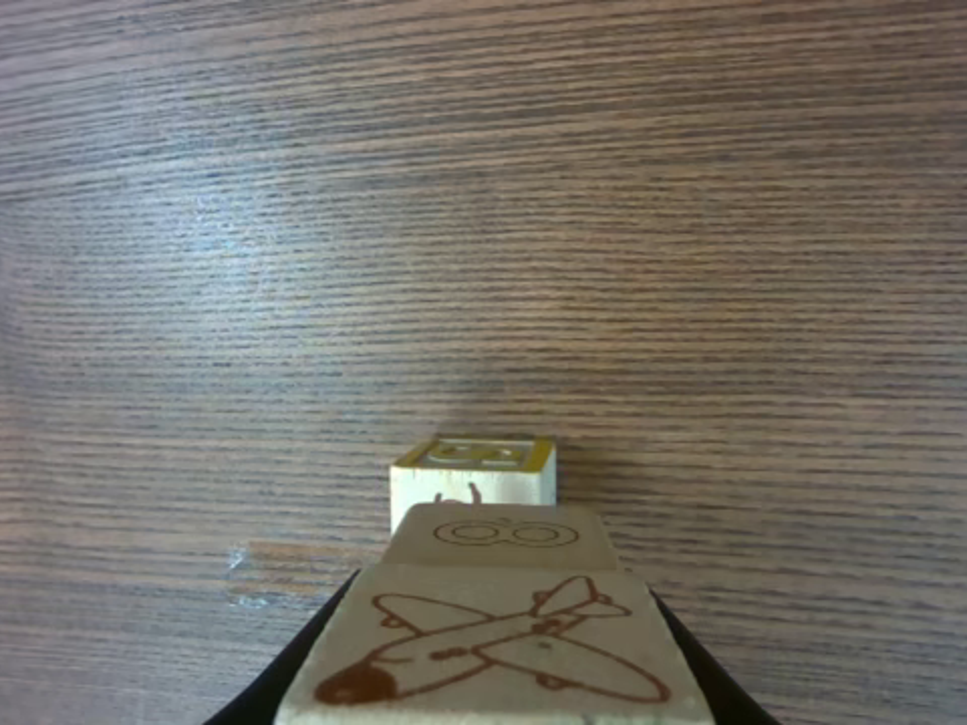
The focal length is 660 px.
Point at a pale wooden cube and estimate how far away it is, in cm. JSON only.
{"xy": [466, 470], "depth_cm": 12.6}
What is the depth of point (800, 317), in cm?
13.9
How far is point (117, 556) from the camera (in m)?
0.17
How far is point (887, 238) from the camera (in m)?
0.14
